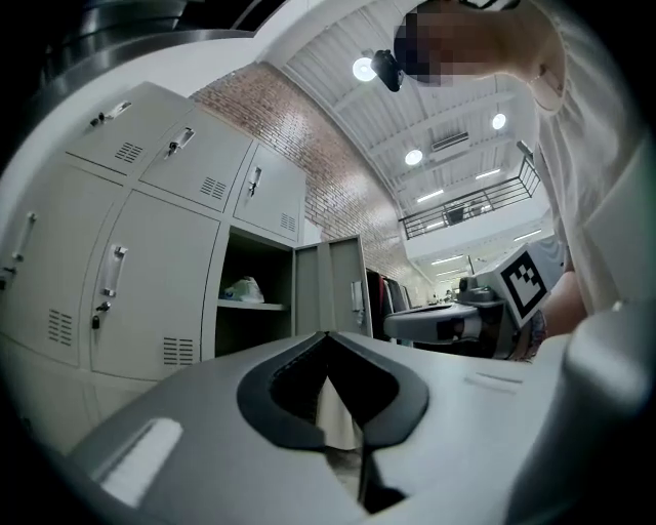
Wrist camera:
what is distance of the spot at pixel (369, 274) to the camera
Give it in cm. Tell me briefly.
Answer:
The z-distance from the camera to the spot at pixel (369, 274) is 109.1cm.
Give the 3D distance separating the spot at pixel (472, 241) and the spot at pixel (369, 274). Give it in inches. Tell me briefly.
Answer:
The straight-line distance between the spot at pixel (472, 241) and the spot at pixel (369, 274) is 170.1in.
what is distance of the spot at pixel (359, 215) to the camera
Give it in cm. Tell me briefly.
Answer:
The estimated depth of the spot at pixel (359, 215) from the camera is 231.1cm.
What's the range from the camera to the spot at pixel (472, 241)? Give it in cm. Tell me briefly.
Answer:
Seen from the camera, the spot at pixel (472, 241) lies at a depth of 333.3cm.
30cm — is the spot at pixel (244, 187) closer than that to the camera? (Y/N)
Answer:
N
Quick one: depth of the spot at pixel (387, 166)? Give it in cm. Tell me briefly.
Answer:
The camera is separated from the spot at pixel (387, 166) by 441.6cm.
